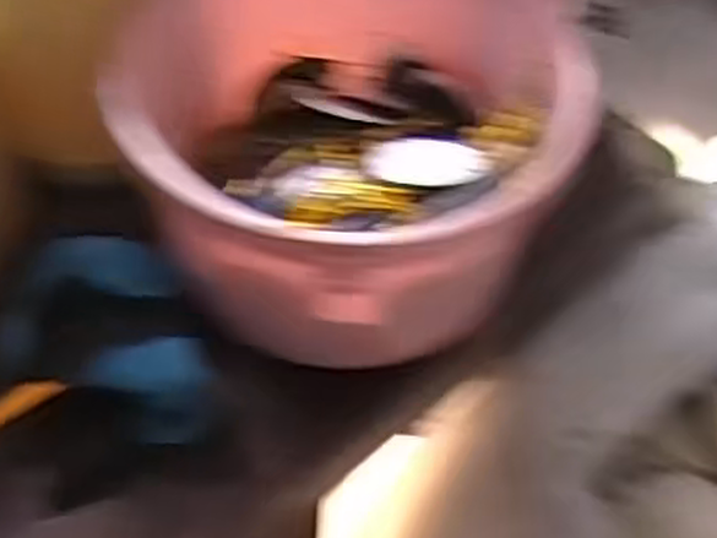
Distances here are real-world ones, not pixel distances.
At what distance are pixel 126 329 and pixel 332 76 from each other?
0.205m

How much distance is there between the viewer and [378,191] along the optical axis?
50.8cm

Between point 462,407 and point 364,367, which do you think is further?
point 462,407

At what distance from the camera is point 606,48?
1.787 m

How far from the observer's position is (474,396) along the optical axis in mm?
553

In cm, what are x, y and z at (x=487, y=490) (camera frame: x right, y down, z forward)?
(6.9, 11.8, 52.5)

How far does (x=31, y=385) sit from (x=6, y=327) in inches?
1.23

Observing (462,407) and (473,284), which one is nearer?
(473,284)

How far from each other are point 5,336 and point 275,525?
0.546ft

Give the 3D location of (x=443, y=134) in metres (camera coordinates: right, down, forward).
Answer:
(0.047, -0.075, 0.532)

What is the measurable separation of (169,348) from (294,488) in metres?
0.099

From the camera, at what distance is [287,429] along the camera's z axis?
1.621ft

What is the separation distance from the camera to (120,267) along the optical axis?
1.688ft

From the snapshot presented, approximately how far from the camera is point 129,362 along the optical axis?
47.6cm

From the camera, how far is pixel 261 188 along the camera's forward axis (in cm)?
51.4

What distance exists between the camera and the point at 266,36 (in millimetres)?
559

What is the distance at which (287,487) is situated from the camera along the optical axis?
1.653 feet

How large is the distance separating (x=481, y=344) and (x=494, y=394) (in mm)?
29

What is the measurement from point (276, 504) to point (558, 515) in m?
0.144

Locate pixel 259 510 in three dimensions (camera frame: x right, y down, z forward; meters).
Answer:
(-0.050, 0.121, 0.492)
